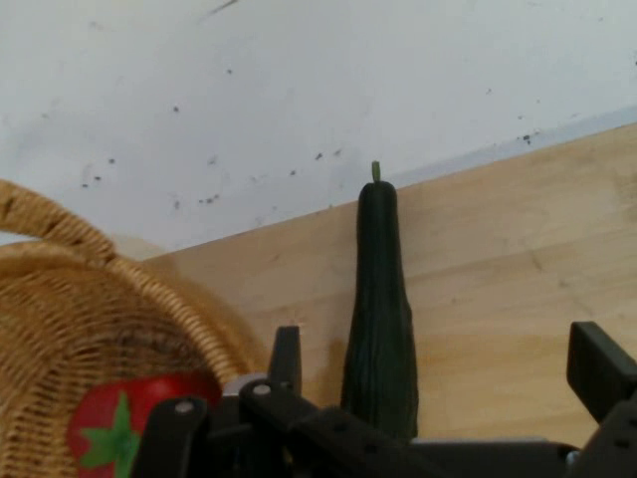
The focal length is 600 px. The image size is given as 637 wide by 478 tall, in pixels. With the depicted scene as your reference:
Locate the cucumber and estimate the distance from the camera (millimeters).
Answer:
(382, 319), 273 millimeters

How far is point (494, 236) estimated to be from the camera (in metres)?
0.289

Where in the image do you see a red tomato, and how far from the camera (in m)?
[119,427], 0.268 m

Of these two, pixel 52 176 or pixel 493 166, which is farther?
pixel 52 176

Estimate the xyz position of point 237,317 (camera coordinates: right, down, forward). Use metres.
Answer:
(-0.045, 0.044, 0.333)

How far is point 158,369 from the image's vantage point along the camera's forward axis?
13.35 inches

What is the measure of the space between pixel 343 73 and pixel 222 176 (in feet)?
0.316

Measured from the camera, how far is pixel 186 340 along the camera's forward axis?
331 mm

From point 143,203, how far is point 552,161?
24.8 centimetres

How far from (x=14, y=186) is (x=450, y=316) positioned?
0.202 metres

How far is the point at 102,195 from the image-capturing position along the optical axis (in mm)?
405

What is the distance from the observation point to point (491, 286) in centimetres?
28.6

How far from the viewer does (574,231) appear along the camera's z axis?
276 millimetres

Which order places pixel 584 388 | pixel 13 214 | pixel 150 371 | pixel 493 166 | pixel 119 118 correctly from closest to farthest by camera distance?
pixel 584 388, pixel 13 214, pixel 493 166, pixel 150 371, pixel 119 118

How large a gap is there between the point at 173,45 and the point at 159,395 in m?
0.238

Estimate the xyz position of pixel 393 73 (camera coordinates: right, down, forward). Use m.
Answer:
(0.042, -0.093, 0.338)

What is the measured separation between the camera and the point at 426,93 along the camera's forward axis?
329 mm

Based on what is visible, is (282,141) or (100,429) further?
(282,141)

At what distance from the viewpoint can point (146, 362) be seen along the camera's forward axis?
1.126ft
